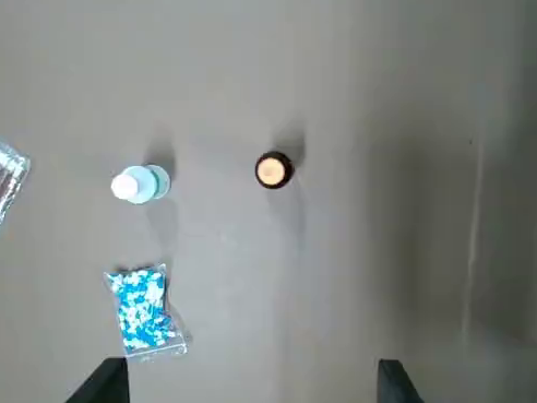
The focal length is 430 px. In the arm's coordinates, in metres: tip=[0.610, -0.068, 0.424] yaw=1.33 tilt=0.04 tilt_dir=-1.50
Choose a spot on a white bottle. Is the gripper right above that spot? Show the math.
White bottle: pixel (139, 185)
Where the gripper would land: (288, 222)
Gap right in the image ≈ -0.174 m
Gap up in the image ≈ 0.055 m
Image right, in the arm's axes = (cos(yaw), sin(yaw)) = (cos(1.33), sin(1.33)) = (0.238, 0.971)
Image up, in the arm's axes = (-sin(yaw), cos(yaw)) = (-0.971, 0.238)
Move = gap right × image right + gap up × image up = -0.174 × (0.238, 0.971) + 0.055 × (-0.971, 0.238) = (-0.095, -0.156) m
Target = tip + move = (0.610, -0.068) + (-0.095, -0.156) = (0.515, -0.224) m
Length of the move = √((-0.095)² + (-0.156)²) = 0.183 m
Lined up (within 0.02 m)? 0.183 ≥ 0.02, so no
